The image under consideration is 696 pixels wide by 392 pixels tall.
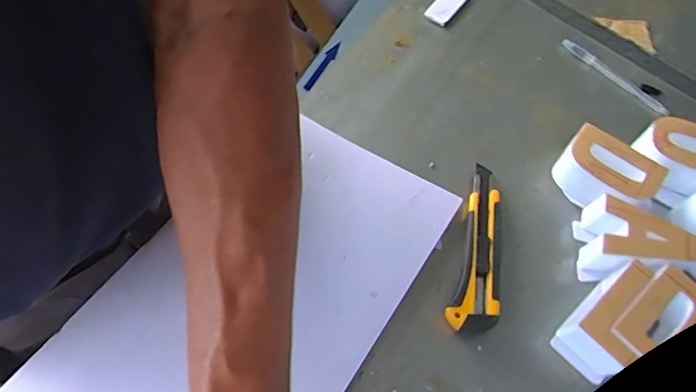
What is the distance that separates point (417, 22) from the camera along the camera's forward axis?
1.846 feet

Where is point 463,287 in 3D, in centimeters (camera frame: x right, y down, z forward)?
(10.2, 8.0, 40.3)

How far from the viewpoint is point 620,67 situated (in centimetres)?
54.4

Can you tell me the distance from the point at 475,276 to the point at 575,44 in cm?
32.5

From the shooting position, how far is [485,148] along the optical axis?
1.517ft

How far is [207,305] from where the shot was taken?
22.3 cm

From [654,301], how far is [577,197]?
115 mm

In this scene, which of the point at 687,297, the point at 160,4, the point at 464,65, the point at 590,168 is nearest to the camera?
the point at 160,4

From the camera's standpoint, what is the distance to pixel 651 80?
1.740 feet

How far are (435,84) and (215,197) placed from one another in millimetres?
357

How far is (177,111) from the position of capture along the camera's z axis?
0.222m

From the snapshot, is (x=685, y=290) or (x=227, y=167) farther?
(x=685, y=290)

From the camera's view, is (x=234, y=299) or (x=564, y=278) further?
(x=564, y=278)

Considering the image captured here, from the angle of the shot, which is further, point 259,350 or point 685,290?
point 685,290

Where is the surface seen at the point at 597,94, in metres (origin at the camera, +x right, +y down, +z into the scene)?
(0.290, -0.118, 0.535)

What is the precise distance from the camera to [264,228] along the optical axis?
22.6 centimetres

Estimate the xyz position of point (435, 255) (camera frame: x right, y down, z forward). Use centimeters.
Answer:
(8.0, 5.5, 42.6)

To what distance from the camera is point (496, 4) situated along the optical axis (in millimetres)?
573

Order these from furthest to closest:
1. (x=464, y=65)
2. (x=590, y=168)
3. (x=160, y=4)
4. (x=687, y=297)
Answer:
1. (x=464, y=65)
2. (x=590, y=168)
3. (x=687, y=297)
4. (x=160, y=4)

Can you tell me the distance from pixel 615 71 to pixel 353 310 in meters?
0.420

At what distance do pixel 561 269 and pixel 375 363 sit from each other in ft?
0.647

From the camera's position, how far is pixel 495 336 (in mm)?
394

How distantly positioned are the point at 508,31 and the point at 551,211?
9.27 inches
